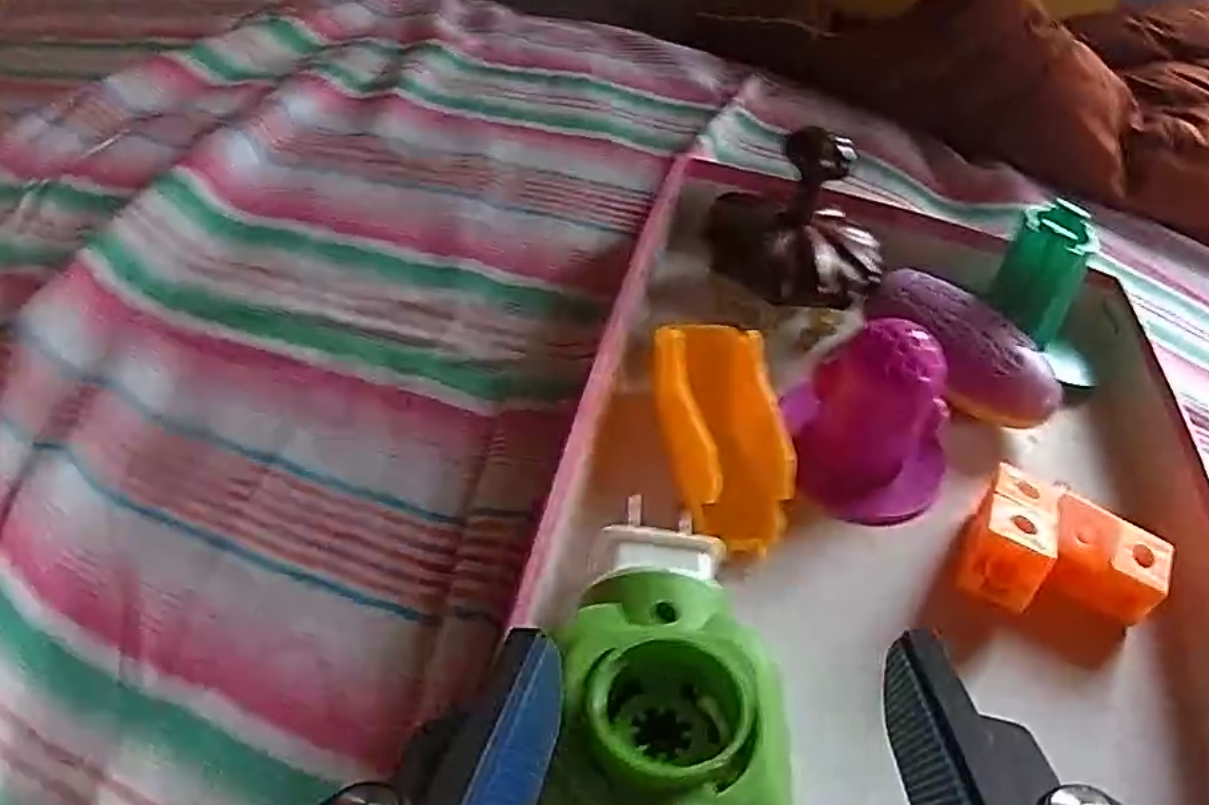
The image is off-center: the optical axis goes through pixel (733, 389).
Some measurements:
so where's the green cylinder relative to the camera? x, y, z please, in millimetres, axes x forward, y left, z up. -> [265, -113, 54]
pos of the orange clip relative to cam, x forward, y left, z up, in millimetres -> [208, -2, -6]
